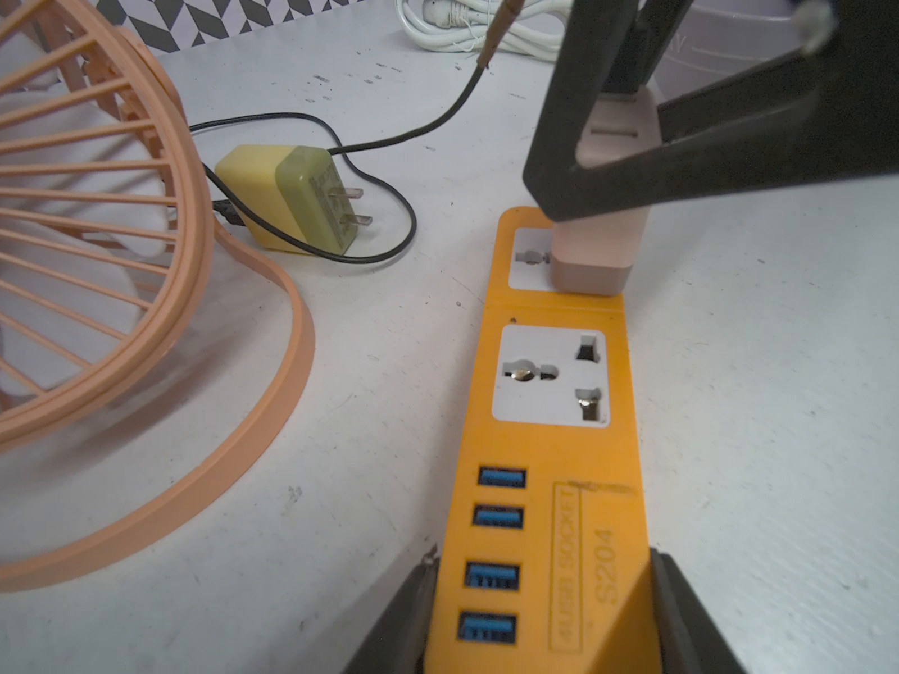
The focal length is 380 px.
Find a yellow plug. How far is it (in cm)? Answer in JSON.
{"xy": [283, 178], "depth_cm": 17.3}
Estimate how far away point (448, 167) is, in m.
0.247
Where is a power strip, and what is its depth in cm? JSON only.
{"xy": [545, 581], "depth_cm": 8.7}
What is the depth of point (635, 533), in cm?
9.2
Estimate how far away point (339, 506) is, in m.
0.129
